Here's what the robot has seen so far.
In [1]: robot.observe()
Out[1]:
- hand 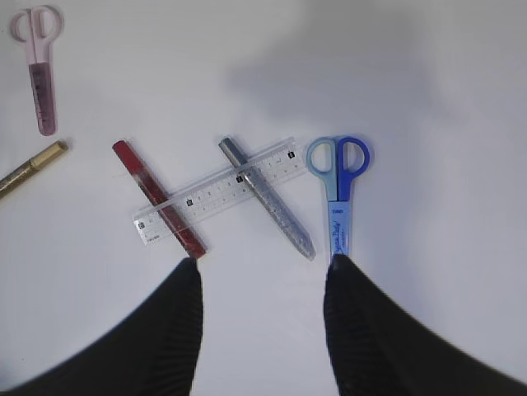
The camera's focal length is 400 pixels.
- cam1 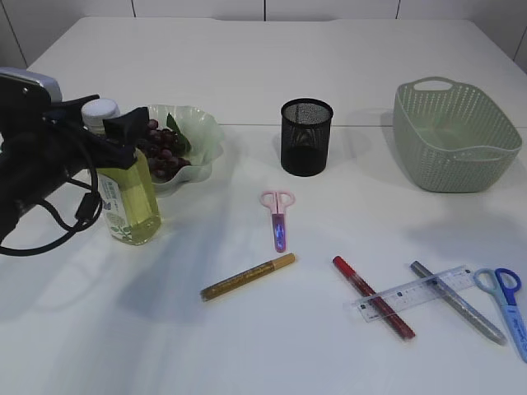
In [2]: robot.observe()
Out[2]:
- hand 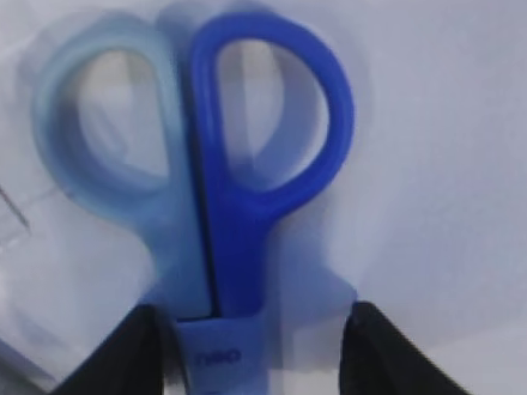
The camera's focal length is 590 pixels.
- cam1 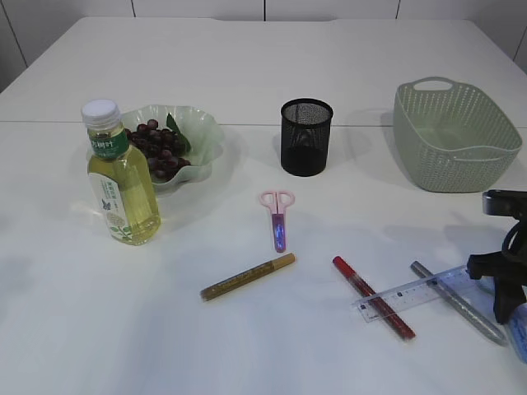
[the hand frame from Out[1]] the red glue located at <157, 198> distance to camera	36.9 centimetres.
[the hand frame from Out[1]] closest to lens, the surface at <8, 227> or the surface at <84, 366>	The surface at <84, 366>.
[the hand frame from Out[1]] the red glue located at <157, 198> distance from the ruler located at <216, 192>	5.7 centimetres.
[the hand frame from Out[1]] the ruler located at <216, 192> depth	35.6 centimetres.
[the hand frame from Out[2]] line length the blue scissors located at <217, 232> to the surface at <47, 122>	3.5 centimetres.
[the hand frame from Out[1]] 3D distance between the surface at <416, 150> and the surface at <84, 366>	32.3 centimetres.
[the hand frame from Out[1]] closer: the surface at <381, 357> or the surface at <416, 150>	The surface at <381, 357>.
